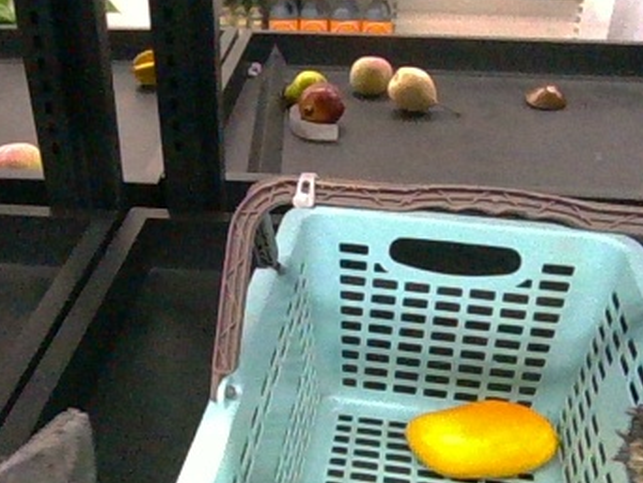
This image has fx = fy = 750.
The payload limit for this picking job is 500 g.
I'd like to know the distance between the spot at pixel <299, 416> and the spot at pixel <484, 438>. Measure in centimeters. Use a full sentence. Taking depth into account, the spot at pixel <299, 416> and the spot at pixel <484, 438> are 14.9 cm apart.
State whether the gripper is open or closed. The gripper appears to be open, with what look like its fingers apart at the lower left and right edges.
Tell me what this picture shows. A light blue plastic basket with a brown handle holds a yellow-orange fruit in front of dark shelves with several pieces of fruit on them.
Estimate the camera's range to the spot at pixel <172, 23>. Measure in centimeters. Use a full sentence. From the lens, the spot at pixel <172, 23> is about 80.3 cm away.
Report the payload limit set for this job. The payload limit is 500 g.
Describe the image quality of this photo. The photo is somewhat grainy and soft, but the main objects are still easy to make out.
